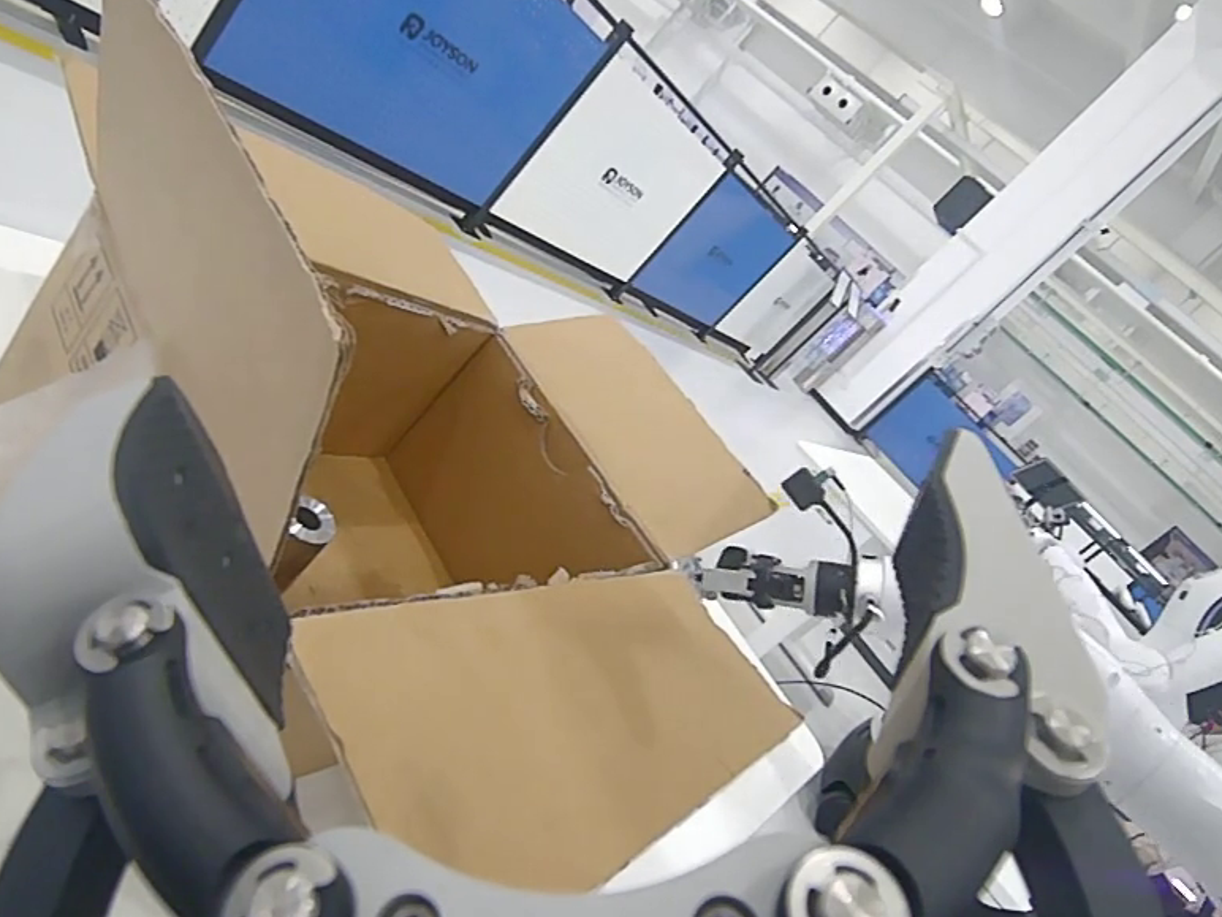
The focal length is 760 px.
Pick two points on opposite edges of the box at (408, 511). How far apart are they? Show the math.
Actual span ≈ 41.0 cm
Edge pixels: (63, 253), (746, 764)
Span in the image = √((746 - 63)² + (764 - 253)²) = 853 px
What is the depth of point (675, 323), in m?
5.493
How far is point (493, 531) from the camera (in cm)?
57.4
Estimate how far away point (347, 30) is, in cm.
253.9
